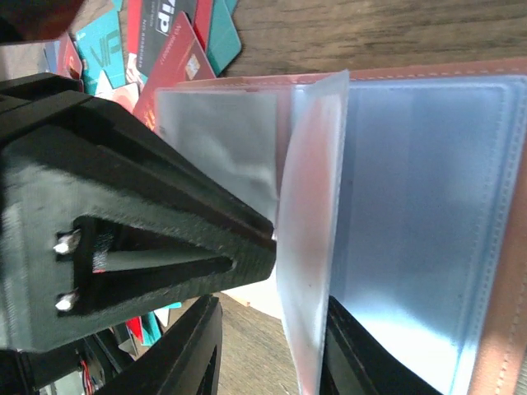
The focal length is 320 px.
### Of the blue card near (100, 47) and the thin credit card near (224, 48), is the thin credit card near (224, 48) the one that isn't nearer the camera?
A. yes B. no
B

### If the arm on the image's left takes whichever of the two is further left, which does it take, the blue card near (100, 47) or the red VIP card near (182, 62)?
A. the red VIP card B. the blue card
B

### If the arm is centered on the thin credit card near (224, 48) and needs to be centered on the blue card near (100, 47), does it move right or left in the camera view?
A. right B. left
B

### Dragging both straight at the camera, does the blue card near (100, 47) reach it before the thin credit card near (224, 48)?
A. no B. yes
A

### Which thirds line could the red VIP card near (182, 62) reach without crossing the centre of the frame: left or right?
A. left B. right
A

